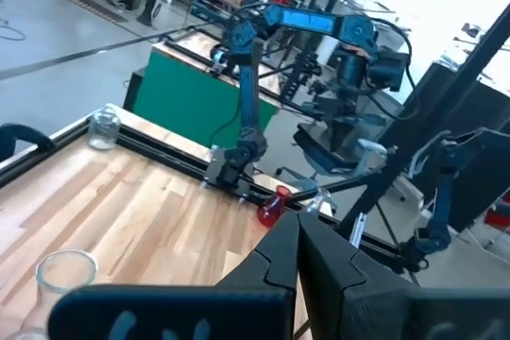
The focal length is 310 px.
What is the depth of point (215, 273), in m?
0.585
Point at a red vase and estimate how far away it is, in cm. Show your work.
Location: (271, 211)
Opposite edges: (260, 222), (288, 190)
Apparent span = √((288 - 260)² + (222 - 190)²) = 43 px
True span ≈ 10.8 cm
Depth = focal length · true span / apparent span = 310 · 10.8 / 43 = 77.9 cm
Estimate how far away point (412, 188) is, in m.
3.860
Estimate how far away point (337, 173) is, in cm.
242.9
